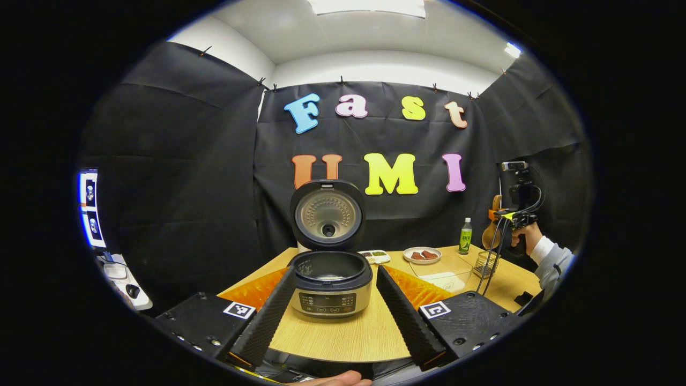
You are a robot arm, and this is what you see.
Would a 0.11 meters slot accommodate the rice cooker lid at (327, 212) widthwise? Return a boolean. Answer: False
How far into the scene is the small plate at (420, 250), counting from the camera? Tell me briefly. Answer: Somewhere near 0.807 meters.
Give me the direct distance from the small plate at (420, 250) to the rice cooker lid at (327, 212). Answer in a sentence. Answer: That's roughly 0.625 meters.
